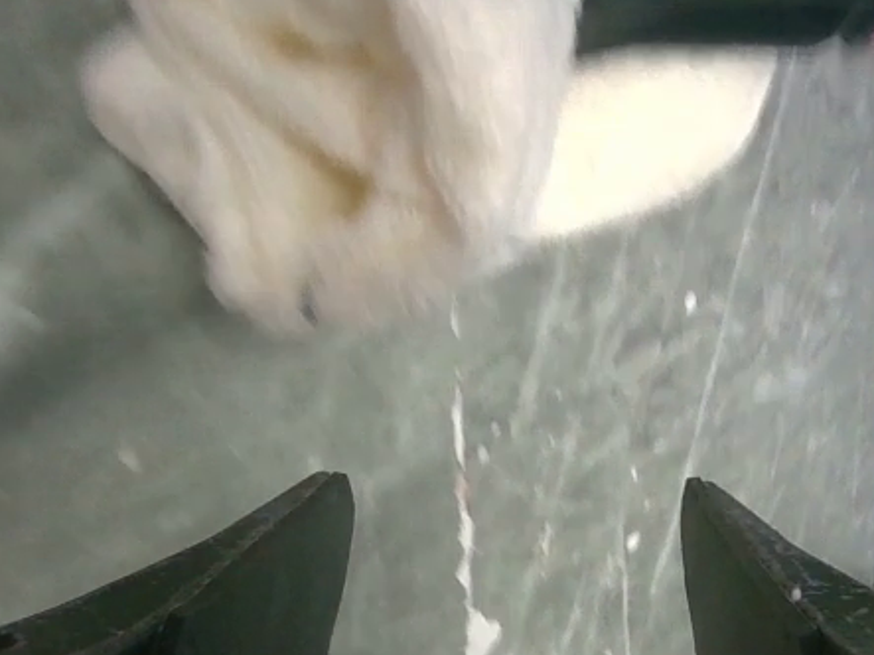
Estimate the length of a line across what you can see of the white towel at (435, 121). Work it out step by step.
Real size ≈ 16.1 cm
Edges: (95, 121), (754, 121)
Apparent size = 754 - 95 = 659 px
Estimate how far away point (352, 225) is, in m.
0.155
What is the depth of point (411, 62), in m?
0.133
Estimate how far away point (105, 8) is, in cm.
16.1
